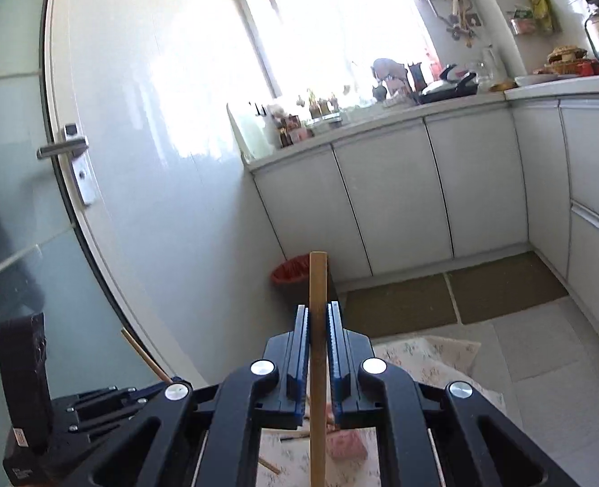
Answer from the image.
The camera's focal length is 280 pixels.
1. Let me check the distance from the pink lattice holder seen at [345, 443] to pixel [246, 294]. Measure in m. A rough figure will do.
Roughly 0.76 m in a straight line.
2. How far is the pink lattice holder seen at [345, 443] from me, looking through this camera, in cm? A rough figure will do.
37 cm, roughly.
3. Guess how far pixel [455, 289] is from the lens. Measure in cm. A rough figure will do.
Somewhere near 109 cm.
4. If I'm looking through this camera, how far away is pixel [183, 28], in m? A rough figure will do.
Somewhere near 0.91 m.
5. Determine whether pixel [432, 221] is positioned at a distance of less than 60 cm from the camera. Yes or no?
No.
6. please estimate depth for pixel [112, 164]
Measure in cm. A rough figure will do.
Looks like 61 cm.
